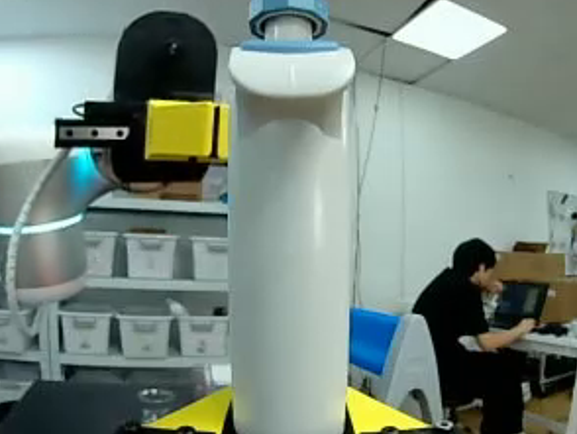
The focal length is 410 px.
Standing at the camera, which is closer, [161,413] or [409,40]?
[161,413]

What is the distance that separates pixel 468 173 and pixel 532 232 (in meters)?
1.073

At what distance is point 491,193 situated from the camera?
3.589m

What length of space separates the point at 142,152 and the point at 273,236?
0.617 feet

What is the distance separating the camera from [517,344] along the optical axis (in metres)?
1.739

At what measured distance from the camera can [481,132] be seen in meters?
3.625

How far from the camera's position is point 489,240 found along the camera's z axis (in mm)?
3522

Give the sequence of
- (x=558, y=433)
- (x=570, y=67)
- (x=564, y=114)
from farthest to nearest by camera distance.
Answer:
(x=564, y=114) → (x=570, y=67) → (x=558, y=433)

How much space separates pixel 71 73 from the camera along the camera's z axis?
2485 millimetres

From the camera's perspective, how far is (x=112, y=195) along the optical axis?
216.1 cm

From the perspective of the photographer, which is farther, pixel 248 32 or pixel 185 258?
pixel 248 32

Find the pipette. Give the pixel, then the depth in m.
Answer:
(287, 315), 0.080 m

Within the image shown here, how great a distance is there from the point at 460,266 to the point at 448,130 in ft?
6.327

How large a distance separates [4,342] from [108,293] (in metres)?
0.737

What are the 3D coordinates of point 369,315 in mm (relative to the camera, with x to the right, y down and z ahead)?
(96, 115, 472)

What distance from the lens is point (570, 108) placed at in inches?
133.68

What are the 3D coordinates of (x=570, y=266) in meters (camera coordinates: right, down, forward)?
(3.216, 0.515, 3.920)

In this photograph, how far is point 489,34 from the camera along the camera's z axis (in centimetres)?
239.9
